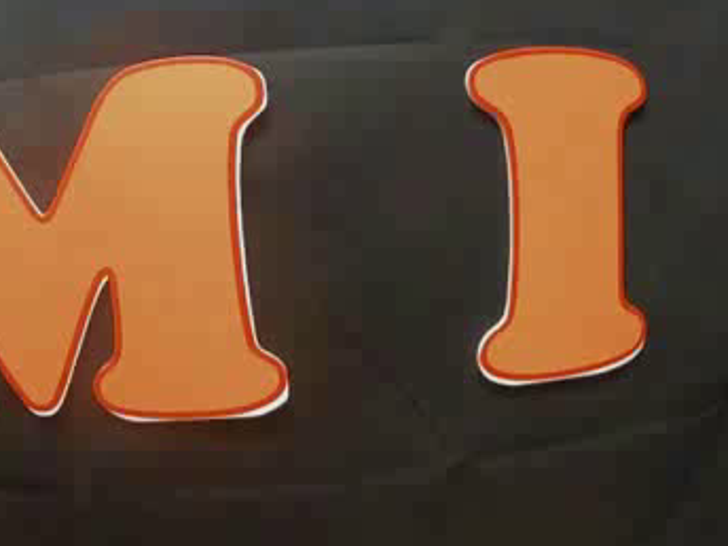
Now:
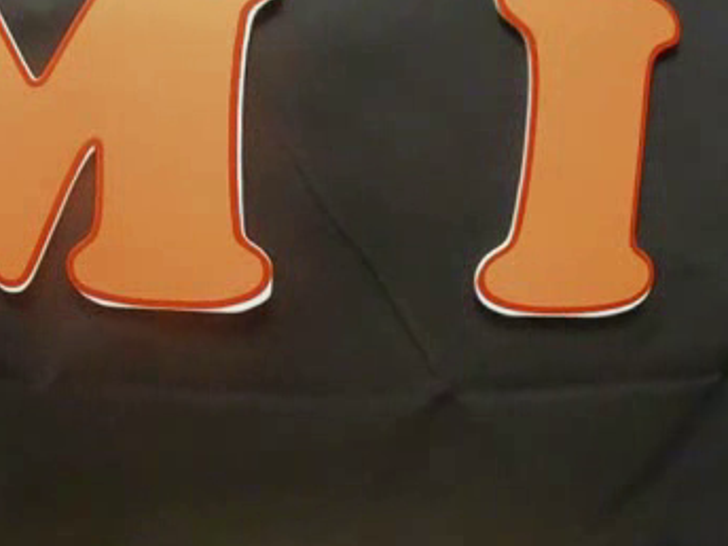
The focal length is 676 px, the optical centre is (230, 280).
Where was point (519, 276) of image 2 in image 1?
[519, 348]
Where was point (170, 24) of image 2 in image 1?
[164, 151]
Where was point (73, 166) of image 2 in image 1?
[88, 295]
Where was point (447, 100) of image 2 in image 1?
[432, 194]
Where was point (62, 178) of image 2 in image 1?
[80, 308]
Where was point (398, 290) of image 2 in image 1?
[408, 376]
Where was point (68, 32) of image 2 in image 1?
[68, 166]
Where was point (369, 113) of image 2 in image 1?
[360, 215]
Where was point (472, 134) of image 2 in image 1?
[460, 223]
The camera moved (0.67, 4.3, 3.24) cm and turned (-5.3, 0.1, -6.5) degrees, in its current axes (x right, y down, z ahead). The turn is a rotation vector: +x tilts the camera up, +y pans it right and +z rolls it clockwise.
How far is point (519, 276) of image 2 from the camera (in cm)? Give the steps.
Same point in image 1: (519, 348)
Lens distortion: too large to triangulate
Depth ≈ 46.2 cm
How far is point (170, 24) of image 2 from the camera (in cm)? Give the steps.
Same point in image 1: (164, 151)
Lens distortion: too large to triangulate
Depth ≈ 43.1 cm
